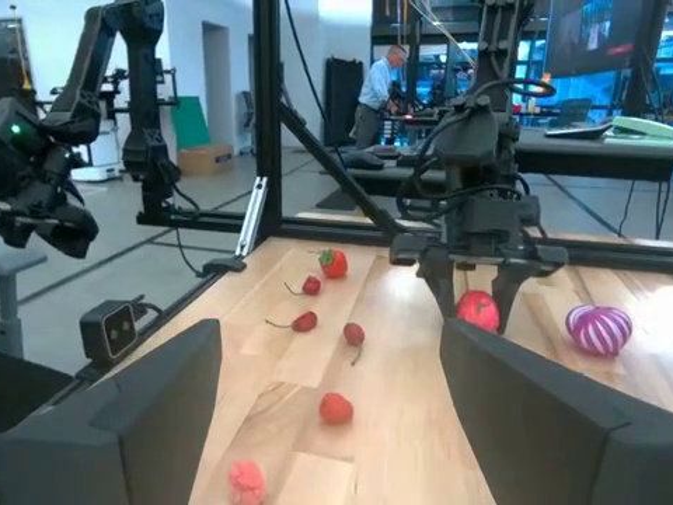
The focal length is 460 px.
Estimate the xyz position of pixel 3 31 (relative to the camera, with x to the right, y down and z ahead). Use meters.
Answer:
(-3.427, -2.280, 4.349)

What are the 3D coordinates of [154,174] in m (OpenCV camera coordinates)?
(-0.337, -0.144, 0.815)

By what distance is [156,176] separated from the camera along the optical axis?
818 millimetres

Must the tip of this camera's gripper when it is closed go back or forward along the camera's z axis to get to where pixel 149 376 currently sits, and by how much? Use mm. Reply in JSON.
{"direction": "back", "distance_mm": 38}

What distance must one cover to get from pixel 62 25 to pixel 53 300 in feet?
11.558

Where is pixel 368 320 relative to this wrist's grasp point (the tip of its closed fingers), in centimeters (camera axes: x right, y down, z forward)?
(3.5, 6.0, 42.7)

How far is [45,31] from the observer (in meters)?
4.365

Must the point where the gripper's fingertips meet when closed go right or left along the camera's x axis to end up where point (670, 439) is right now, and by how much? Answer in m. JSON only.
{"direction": "right", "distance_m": 0.040}

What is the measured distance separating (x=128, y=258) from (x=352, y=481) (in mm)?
2988

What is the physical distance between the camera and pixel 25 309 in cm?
219.0

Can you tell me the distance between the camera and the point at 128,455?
0.184 ft

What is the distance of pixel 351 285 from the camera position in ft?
2.061

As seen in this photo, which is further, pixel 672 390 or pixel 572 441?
pixel 672 390

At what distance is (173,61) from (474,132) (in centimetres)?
531.0

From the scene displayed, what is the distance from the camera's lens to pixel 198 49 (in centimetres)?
517.8

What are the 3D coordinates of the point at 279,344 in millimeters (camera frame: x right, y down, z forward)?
(-61, 97, 476)

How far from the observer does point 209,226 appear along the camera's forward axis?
851 mm

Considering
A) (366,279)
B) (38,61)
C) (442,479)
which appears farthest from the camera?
(38,61)

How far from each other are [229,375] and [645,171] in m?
0.959

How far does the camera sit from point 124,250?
300.4 centimetres

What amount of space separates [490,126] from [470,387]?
0.427 metres

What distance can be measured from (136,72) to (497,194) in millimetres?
609

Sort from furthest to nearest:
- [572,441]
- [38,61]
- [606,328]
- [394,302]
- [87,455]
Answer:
[38,61], [394,302], [606,328], [572,441], [87,455]

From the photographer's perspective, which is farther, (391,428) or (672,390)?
(672,390)

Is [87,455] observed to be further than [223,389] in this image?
No

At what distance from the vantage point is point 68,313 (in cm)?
217.7

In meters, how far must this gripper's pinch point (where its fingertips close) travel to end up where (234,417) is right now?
0.293
